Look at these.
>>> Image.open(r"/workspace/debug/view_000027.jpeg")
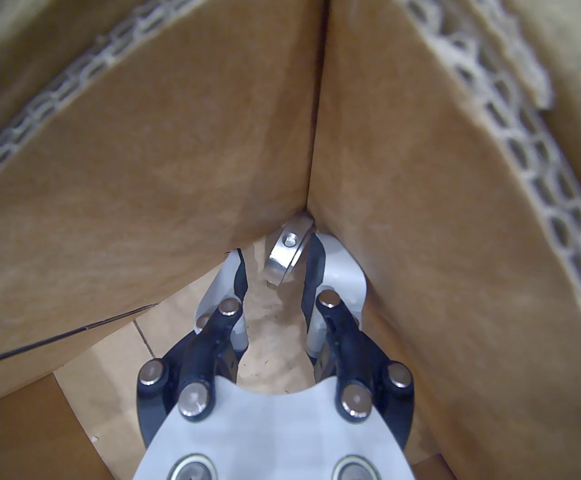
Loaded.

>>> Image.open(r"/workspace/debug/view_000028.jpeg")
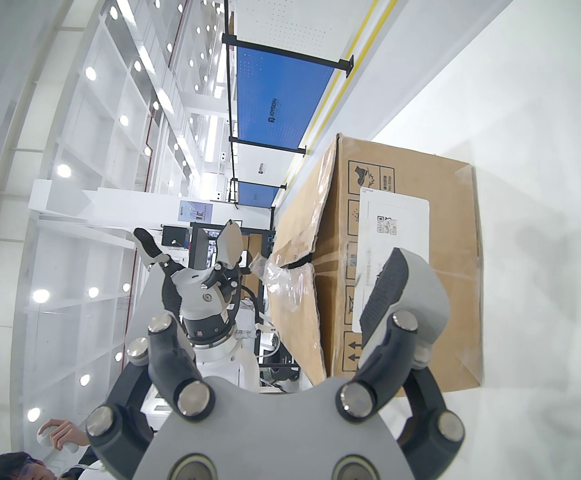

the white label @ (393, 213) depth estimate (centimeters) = 20.4
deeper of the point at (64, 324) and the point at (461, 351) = point at (64, 324)
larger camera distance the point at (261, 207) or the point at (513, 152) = point at (261, 207)
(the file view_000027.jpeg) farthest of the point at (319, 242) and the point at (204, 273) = point at (204, 273)
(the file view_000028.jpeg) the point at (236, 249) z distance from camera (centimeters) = 26.6
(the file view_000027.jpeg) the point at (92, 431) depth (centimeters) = 19.4
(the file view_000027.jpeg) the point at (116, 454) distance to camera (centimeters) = 19.1
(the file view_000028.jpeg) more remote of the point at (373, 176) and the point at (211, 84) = point at (211, 84)
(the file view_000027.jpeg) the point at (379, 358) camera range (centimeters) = 7.4
